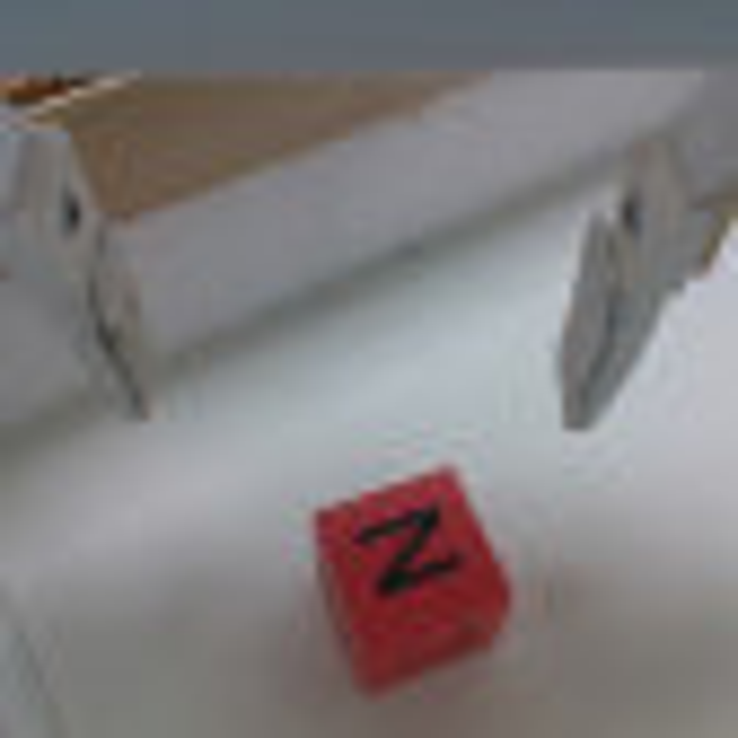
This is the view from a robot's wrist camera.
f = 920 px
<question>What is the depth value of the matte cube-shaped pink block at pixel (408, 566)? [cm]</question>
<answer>about 20.0 cm</answer>
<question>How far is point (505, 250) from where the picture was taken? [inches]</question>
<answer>about 11.7 in</answer>
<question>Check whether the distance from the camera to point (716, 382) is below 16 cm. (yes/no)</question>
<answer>no</answer>
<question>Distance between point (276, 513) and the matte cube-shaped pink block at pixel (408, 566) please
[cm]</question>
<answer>about 5.5 cm</answer>
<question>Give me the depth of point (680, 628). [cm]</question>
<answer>about 22.8 cm</answer>
